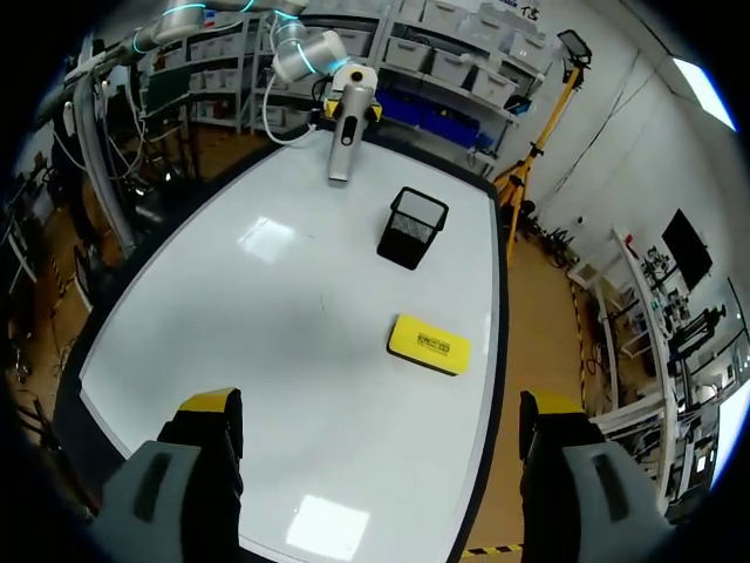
> Hey, can you tell me if the black basket at (404, 249) is narrower than 4.8 centimeters?
1. Yes
2. No
2. No
> Express, in the camera's frame, the shift needed to bring the yellow eraser at (425, 345) to the location of the black basket at (404, 249): left/right, up/down, forward/back.
1. left: 1.9 centimeters / down: 13.3 centimeters / forward: 8.0 centimeters
2. left: 1.9 centimeters / up: 13.3 centimeters / forward: 8.0 centimeters
2. left: 1.9 centimeters / up: 13.3 centimeters / forward: 8.0 centimeters
